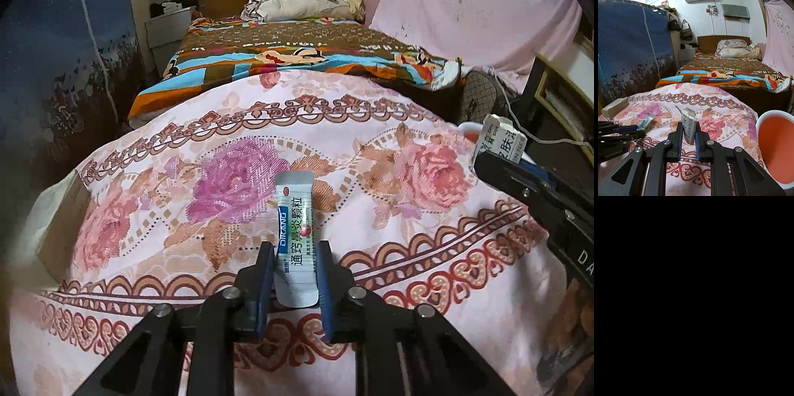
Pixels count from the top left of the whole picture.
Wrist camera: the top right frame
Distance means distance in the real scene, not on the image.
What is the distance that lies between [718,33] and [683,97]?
2.50 metres

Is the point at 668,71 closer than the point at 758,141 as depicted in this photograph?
No

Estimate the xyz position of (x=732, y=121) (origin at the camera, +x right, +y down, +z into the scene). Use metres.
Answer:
(0.075, 0.046, 0.176)

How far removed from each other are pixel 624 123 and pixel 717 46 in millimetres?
2273

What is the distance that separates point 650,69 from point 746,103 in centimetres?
114.7

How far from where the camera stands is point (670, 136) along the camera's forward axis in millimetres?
87

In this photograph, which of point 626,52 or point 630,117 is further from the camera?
point 626,52

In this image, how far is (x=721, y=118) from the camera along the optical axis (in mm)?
192

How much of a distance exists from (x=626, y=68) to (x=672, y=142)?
0.99m

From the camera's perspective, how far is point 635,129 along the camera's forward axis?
0.17m

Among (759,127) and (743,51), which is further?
(743,51)

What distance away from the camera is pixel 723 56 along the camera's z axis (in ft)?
5.42

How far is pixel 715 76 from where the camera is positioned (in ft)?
2.44

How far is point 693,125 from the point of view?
9.4 centimetres

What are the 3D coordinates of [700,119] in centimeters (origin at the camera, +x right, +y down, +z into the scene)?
(1.0, 4.7, 20.3)

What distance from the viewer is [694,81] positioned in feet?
2.06

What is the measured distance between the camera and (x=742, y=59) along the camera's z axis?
1.51 meters
